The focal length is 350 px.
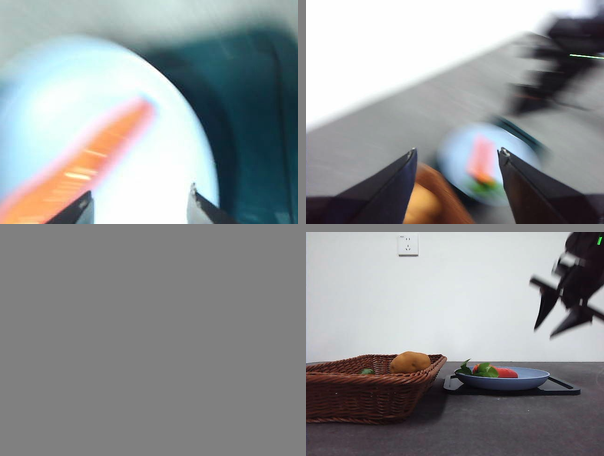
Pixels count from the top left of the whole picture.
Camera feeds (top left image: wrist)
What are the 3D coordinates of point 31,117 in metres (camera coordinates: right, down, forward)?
(-0.092, 0.004, 0.270)

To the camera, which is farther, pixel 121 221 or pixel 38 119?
pixel 38 119

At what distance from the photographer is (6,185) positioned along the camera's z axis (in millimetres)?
276

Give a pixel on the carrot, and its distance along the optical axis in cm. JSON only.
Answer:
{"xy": [75, 177], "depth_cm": 22.8}

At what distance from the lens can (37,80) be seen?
10.20 inches

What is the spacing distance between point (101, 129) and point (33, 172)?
0.087 metres

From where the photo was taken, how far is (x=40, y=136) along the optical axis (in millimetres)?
271

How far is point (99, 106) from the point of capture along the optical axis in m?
0.248

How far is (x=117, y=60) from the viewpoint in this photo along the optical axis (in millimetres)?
227

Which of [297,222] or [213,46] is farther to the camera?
[213,46]

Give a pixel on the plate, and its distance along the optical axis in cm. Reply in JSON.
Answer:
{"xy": [43, 103], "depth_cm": 26.6}

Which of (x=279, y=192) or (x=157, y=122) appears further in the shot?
(x=157, y=122)

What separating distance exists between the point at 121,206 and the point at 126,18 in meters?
0.137

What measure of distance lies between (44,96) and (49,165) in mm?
55

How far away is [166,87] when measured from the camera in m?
0.210

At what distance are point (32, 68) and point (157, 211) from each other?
137 mm

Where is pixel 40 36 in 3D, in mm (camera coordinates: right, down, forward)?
(-93, -64, 300)

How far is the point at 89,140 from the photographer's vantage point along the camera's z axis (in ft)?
0.746

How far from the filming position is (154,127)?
23.3 centimetres
